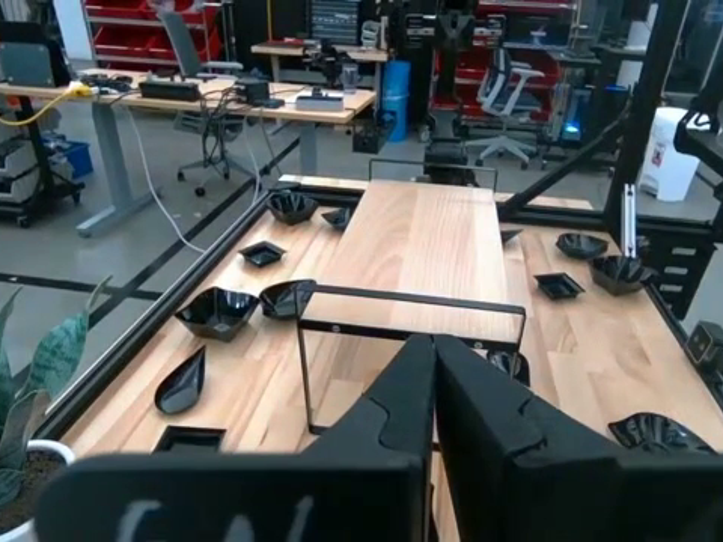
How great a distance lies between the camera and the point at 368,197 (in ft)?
2.341

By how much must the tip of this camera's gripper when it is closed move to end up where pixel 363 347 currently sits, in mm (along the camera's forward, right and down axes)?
(516, -13, 77)

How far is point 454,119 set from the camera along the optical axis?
3.742 ft

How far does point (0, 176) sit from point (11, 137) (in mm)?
217

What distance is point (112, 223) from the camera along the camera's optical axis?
287.8 centimetres

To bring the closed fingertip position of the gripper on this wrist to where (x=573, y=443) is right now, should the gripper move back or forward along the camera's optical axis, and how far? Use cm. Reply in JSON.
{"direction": "back", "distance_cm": 4.9}

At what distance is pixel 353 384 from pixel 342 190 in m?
0.631

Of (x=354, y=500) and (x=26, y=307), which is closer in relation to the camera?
(x=354, y=500)

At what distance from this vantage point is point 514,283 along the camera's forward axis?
799 millimetres

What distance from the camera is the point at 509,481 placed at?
59mm

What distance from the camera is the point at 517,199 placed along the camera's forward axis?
39.78 inches

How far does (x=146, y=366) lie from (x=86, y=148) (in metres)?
3.308

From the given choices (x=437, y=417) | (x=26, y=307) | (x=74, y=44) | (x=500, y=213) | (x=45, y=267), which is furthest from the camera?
(x=74, y=44)

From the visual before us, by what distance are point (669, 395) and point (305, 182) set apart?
856 millimetres

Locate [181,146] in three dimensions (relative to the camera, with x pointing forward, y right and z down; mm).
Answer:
(4038, -1447, -1004)

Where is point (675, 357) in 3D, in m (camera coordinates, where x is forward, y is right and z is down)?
(0.639, 0.431, 0.119)

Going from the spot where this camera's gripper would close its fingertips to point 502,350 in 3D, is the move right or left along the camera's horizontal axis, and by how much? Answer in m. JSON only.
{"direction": "right", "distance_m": 0.109}

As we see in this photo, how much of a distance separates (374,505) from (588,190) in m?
3.978

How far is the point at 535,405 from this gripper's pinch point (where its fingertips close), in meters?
0.040

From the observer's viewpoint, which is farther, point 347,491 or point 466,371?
point 466,371

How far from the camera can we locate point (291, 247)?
897mm

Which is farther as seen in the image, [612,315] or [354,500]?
[612,315]

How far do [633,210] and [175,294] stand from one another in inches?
33.21

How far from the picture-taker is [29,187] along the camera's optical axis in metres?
2.838

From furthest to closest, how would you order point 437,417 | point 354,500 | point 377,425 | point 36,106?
point 36,106 → point 437,417 → point 377,425 → point 354,500

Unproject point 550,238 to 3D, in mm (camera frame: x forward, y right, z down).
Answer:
(951, 377, -65)

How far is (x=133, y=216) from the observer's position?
2996mm
